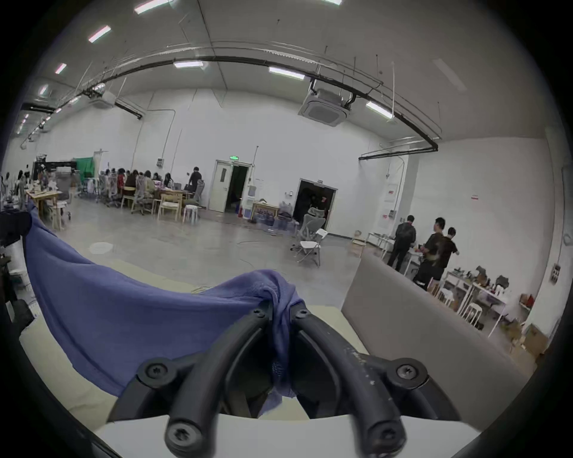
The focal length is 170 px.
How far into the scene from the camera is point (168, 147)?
5536 millimetres

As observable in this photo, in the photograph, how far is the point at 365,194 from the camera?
722.3 cm

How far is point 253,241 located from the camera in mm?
4184

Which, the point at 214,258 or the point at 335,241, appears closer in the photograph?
the point at 214,258

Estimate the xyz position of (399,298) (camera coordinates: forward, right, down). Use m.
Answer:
(0.733, 0.605, 0.373)

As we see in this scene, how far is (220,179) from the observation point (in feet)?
20.64

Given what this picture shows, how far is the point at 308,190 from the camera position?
6895mm

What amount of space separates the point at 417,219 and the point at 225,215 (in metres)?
7.82

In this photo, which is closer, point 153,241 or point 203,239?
point 153,241

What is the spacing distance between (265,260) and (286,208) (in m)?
3.57

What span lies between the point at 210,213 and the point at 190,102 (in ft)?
16.86

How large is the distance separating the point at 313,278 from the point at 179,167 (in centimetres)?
670.7

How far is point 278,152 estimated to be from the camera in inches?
249.84

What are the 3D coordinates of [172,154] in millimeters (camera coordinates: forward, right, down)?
(5654, -4792, -3157)

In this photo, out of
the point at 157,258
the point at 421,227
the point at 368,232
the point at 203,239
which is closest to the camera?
the point at 157,258

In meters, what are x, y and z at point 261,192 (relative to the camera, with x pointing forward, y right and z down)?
(6.627, -0.988, -1.466)

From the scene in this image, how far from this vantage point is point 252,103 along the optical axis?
223.14 inches

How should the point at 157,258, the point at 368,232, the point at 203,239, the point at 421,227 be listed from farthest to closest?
the point at 368,232 → the point at 421,227 → the point at 203,239 → the point at 157,258

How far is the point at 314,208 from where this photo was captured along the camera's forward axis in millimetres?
3762

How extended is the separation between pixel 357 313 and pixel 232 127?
284.65 inches

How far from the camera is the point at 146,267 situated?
1761mm

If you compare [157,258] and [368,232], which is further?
[368,232]

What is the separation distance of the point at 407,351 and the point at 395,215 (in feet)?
23.34
